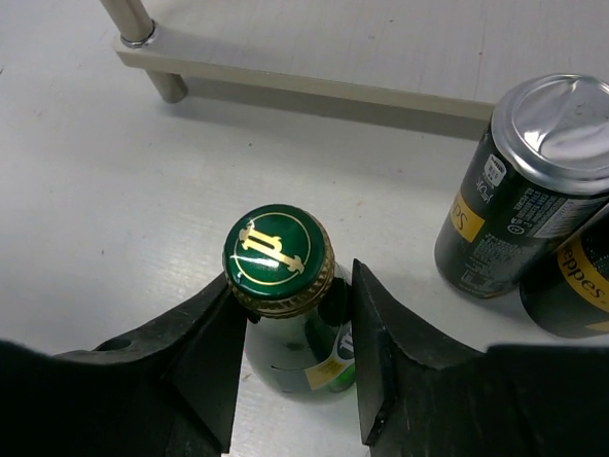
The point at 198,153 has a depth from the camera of 33.7 cm.
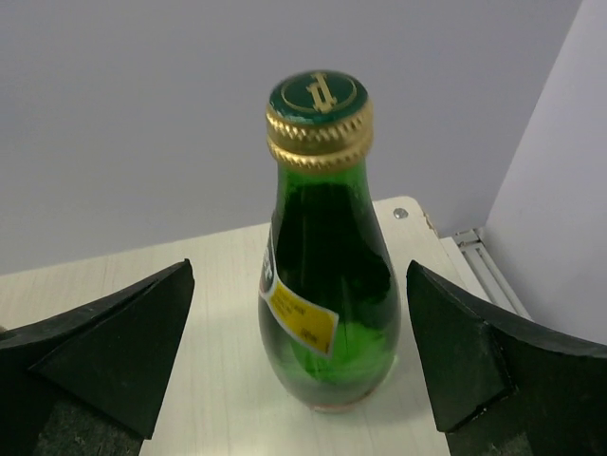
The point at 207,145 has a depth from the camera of 48.1 cm.
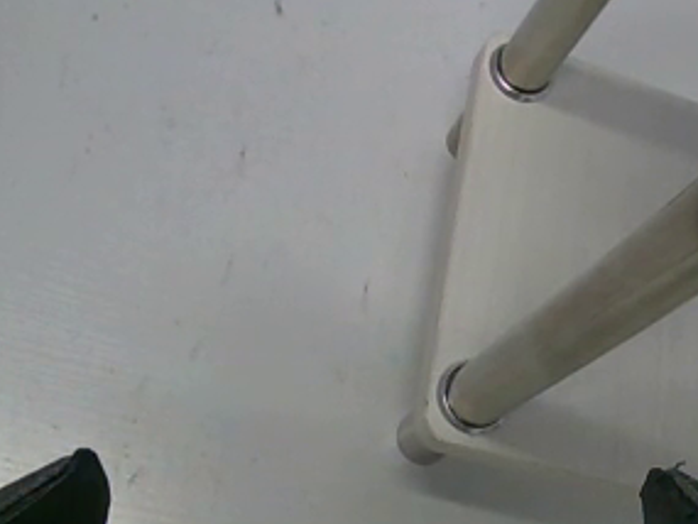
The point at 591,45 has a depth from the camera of 54.3 cm.
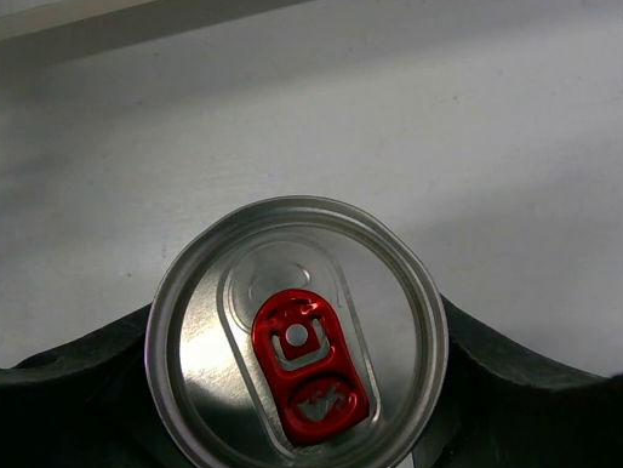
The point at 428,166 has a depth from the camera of 26.3 cm.
